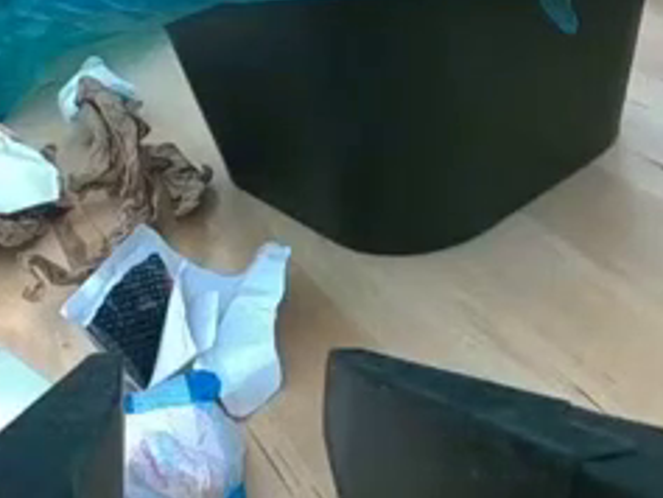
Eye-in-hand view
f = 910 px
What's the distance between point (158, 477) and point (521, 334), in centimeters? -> Approx. 14.1 cm
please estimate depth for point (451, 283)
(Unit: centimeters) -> Approx. 36.3 cm
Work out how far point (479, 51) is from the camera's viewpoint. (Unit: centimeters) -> Approx. 32.1 cm
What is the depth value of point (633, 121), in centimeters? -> Approx. 43.3 cm
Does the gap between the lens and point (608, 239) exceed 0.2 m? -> Yes
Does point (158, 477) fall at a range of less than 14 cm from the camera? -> No
